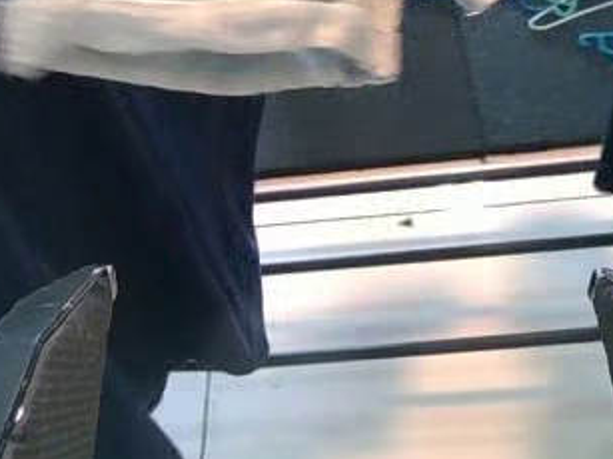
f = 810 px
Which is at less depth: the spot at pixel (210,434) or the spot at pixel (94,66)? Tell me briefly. The closer one is the spot at pixel (94,66).
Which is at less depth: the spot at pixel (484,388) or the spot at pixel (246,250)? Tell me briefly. The closer one is the spot at pixel (246,250).
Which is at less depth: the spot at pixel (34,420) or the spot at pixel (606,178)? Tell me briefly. The closer one is the spot at pixel (34,420).
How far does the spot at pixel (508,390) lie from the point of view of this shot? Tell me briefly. About 33.3 in.
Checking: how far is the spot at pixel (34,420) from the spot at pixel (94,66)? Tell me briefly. Looks like 6.5 in.
